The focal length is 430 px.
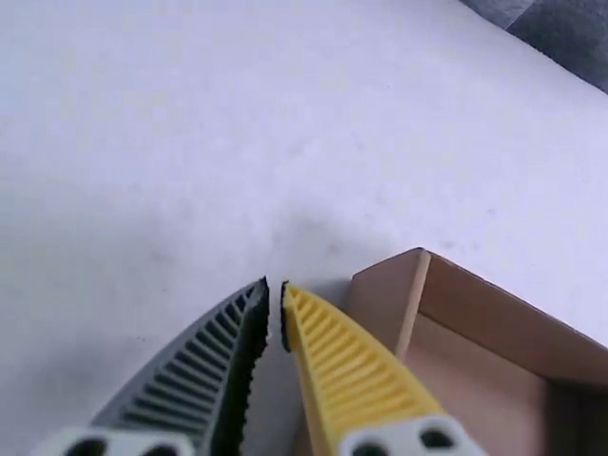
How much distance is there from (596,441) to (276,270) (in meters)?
0.178

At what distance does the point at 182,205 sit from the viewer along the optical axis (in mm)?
188

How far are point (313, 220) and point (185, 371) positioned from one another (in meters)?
0.126

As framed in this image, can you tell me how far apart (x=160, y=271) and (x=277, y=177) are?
0.073 metres

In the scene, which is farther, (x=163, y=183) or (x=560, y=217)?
(x=560, y=217)

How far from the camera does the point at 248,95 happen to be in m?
0.222

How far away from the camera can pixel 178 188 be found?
0.189m

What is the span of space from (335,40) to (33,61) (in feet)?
0.535

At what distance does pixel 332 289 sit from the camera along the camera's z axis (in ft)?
0.675

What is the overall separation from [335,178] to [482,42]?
0.644 ft

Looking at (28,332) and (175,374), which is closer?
(175,374)

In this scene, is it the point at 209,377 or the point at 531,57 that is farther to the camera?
the point at 531,57

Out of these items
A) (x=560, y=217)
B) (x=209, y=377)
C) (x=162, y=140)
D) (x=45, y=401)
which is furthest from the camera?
(x=560, y=217)

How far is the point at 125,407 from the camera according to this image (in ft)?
0.272

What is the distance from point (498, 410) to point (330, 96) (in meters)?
0.184

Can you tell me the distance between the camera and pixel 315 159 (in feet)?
0.736

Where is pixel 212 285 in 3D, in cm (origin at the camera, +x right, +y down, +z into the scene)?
(-3.9, 2.4, 18.1)

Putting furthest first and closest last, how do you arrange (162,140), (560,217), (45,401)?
(560,217)
(162,140)
(45,401)

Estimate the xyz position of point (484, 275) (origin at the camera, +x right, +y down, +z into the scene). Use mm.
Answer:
(100, 25, 240)

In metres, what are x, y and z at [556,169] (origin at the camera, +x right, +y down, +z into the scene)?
(0.178, -0.043, 0.306)

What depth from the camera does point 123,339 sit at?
162 millimetres

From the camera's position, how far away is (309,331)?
11.5 centimetres

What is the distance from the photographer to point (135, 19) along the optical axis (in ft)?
0.696
